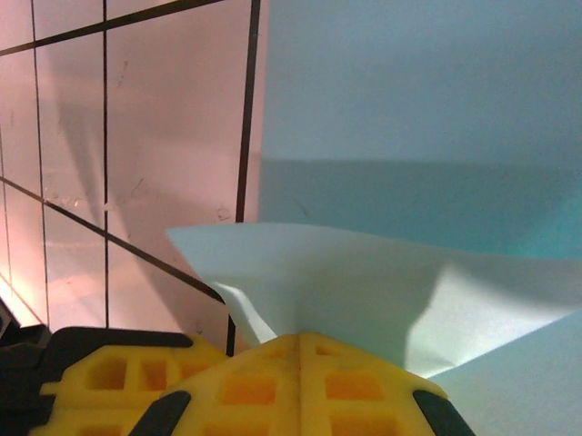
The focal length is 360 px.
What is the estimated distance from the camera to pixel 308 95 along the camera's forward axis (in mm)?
96

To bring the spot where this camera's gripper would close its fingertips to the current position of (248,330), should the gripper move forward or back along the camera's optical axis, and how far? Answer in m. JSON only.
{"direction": "forward", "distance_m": 0.020}

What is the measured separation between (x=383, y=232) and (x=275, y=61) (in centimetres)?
5.7

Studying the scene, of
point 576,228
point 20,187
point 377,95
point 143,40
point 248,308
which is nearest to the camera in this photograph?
point 576,228

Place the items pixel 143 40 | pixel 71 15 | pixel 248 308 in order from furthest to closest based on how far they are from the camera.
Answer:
pixel 71 15 → pixel 143 40 → pixel 248 308

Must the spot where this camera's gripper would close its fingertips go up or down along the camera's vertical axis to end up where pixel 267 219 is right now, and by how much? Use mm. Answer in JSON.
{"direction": "up", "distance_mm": 35}

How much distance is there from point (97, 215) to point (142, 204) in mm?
49

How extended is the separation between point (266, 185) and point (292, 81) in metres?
0.031

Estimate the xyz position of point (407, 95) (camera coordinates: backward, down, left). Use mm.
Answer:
(-79, -28, -26)

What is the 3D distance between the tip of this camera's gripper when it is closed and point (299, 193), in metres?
0.043

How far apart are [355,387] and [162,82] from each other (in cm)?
12.7

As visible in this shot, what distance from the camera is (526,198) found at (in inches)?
2.62

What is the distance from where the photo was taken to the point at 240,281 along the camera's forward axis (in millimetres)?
108

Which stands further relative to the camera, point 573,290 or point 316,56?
point 316,56

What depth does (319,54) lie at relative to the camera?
0.092m

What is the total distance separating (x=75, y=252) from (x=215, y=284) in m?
0.148

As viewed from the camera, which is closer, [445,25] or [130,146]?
[445,25]

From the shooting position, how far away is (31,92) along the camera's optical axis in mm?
239

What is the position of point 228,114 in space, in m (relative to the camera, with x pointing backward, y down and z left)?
(-0.116, -0.035, 0.020)

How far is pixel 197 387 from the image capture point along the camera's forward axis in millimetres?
66

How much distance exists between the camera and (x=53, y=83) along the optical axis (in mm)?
212

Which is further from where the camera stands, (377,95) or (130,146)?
(130,146)

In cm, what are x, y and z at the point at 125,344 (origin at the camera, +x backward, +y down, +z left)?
(-10.8, 3.7, 5.0)

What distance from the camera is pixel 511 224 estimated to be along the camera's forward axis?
0.225 feet

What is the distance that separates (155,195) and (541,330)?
137 mm

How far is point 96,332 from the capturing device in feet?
0.354

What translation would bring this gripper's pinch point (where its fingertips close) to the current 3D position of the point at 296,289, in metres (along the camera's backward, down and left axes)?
(-0.004, -0.016, 0.001)
